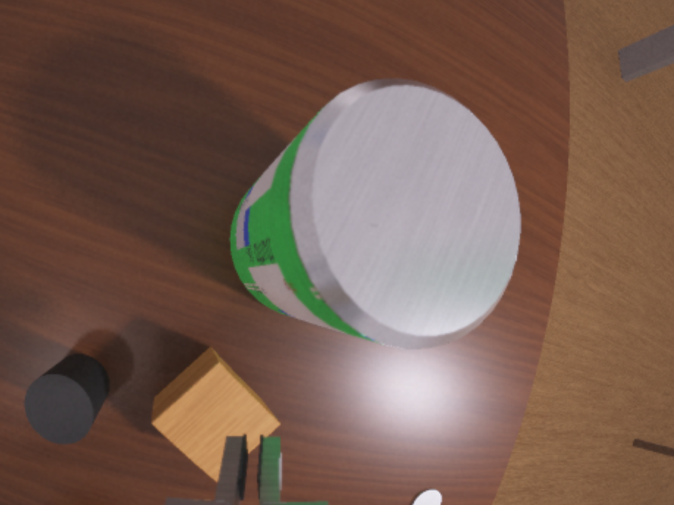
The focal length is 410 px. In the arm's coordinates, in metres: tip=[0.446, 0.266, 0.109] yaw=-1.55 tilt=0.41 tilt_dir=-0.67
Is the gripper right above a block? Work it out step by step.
Block: at (210, 411)
Going straight down, the gripper lands at: (231, 401)
Error right in the image ≈ -0.009 m
Error up in the image ≈ -0.004 m
Image right, in the arm's axes = (cos(yaw), sin(yaw)) = (cos(-1.55), sin(-1.55)) = (0.021, -1.000)
Image up, in the arm's axes = (-sin(yaw), cos(yaw)) = (1.000, 0.021)
Move = error right × image right + error up × image up = -0.009 × (0.021, -1.000) + (-0.004) × (1.000, 0.021) = (-0.004, 0.009) m
Goal = tip + move = (0.446, 0.266) + (-0.004, 0.009) = (0.442, 0.275) m
Length of the move = √((-0.004)² + 0.009²) = 0.010 m
Lined up (within 0.02 m)? 0.010 < 0.02, so yes
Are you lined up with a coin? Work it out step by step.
Coin: at (426, 504)
Going straight down, the gripper lands at: (231, 401)
Error right in the image ≈ 0.122 m
Error up in the image ≈ -0.096 m
Image right, in the arm's axes = (cos(yaw), sin(yaw)) = (cos(-1.55), sin(-1.55)) = (0.021, -1.000)
Image up, in the arm's axes = (-sin(yaw), cos(yaw)) = (1.000, 0.021)
Move = error right × image right + error up × image up = 0.122 × (0.021, -1.000) + (-0.096) × (1.000, 0.021) = (-0.093, -0.124) m
Goal = tip + move = (0.446, 0.266) + (-0.093, -0.124) = (0.353, 0.142) m
Length of the move = √((-0.093)² + (-0.124)²) = 0.155 m
Lined up (within 0.02 m)? 0.155 ≥ 0.02, so no
